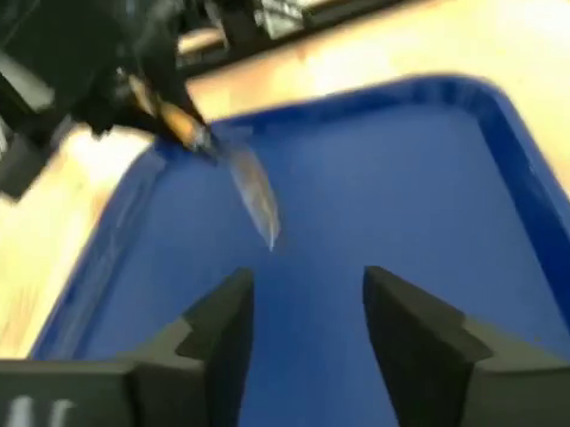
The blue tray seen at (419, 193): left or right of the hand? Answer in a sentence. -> From the hand's current position, the blue tray seen at (419, 193) is to the right.
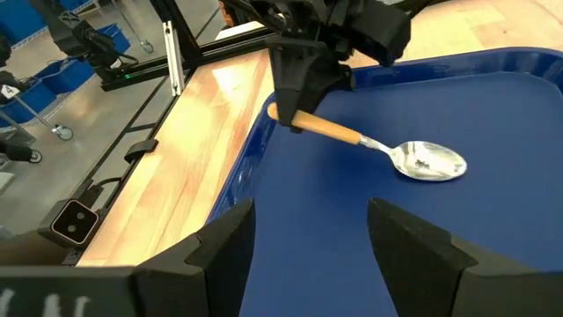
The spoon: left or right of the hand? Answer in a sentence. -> From the hand's current position, the spoon is to the right.
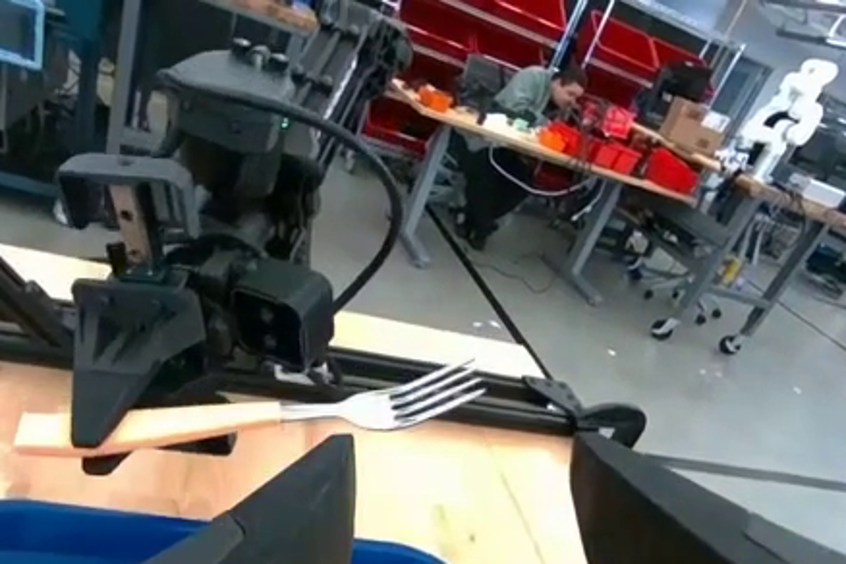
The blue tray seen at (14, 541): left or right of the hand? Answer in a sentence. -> From the hand's current position, the blue tray is to the left.
